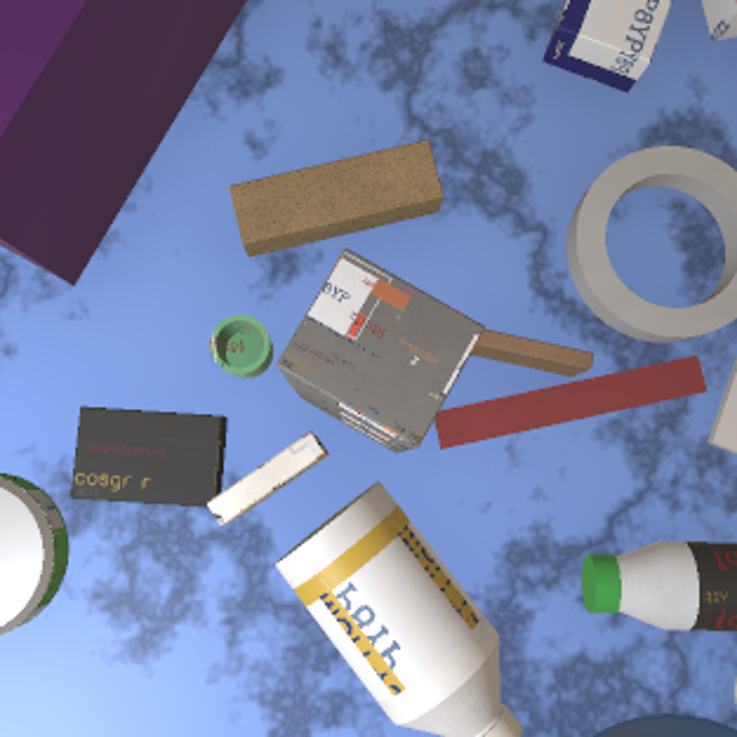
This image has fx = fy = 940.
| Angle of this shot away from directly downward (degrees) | 6° |
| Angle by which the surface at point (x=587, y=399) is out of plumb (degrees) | 90° |
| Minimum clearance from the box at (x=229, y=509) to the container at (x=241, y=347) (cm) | 4.5 centimeters |
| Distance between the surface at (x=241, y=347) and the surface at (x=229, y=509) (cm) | 11.5 centimeters |
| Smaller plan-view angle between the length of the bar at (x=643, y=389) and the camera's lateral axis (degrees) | 12° |
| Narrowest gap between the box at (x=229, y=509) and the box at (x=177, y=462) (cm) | 0.4 centimeters |
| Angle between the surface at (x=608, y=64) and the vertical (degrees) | 0° |
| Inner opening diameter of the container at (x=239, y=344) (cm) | 2.5 centimeters |
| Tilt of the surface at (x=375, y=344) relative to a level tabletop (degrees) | 0° |
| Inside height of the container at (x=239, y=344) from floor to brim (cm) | 3.2 centimeters |
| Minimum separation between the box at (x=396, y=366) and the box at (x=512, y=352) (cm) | 1.3 centimeters |
